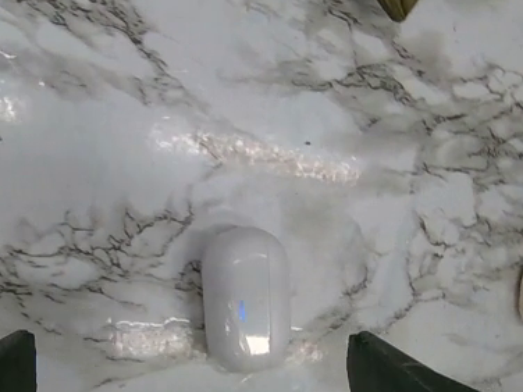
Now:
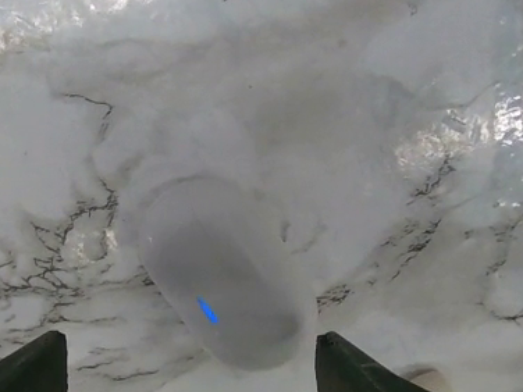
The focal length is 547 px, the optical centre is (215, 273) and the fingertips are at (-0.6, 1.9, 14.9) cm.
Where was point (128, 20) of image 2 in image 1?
[255, 123]
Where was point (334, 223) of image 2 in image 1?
[302, 293]
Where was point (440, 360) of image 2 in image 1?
out of view
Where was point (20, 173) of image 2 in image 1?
[141, 172]
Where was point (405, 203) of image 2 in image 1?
[338, 296]
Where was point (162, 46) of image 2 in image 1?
[264, 147]
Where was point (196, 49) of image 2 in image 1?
[280, 159]
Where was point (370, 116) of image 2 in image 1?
[341, 239]
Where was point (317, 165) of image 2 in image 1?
[308, 254]
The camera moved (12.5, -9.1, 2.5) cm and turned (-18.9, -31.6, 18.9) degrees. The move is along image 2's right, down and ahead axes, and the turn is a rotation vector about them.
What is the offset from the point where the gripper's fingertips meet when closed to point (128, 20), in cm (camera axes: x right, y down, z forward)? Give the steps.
In image 1: (255, 123)
Lens distortion: small
Corrected for the turn = (255, 123) rotated by (18.9, 31.6, -18.9) degrees = (530, -233)
Shift in x = 530 - 128 = 402 px
Pixels from centre = 530 - 215 = 315 px
Depth = (focal length * move right - pixels from centre * move ahead) / shift = (547 * 12.5 - 315 * 2.5) / 402 = (6837.5 - 787.5) / 402 = 6050 / 402 = 15.0 cm
Right of the camera = (x - centre x) * depth / focal length = (128 - 215) * 15.0 / 547 = -2.4 cm
Down from the camera = (y - centre y) * depth / focal length = (20 - 273) * 15.0 / 547 = -6.9 cm
From the fingertips = (right, down, depth) - fingertips = (-2.4, -6.9, 15.0) - (-0.6, 1.9, 14.9) = (-1.8, -8.8, 0.1) cm
Between the fingers? no
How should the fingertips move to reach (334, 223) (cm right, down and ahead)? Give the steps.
In image 1: (302, 293)
Lens distortion: small
Corrected for the turn = (302, 293) rotated by (18.9, 31.6, -18.9) degrees = (666, -23)
Shift in x = 666 - 334 = 332 px
Pixels from centre = 666 - 215 = 451 px
Depth = (focal length * move right - pixels from centre * move ahead) / shift = (547 * 12.5 - 451 * 2.5) / 332 = (6837.5 - 1127.5) / 332 = 5710 / 332 = 17.2 cm
Right of the camera = (x - centre x) * depth / focal length = (334 - 215) * 17.2 / 547 = 3.7 cm
Down from the camera = (y - centre y) * depth / focal length = (223 - 273) * 17.2 / 547 = -1.6 cm
From the fingertips = (right, down, depth) - fingertips = (3.7, -1.6, 17.2) - (-0.6, 1.9, 14.9) = (4.3, -3.5, 2.3) cm
Between the fingers? no
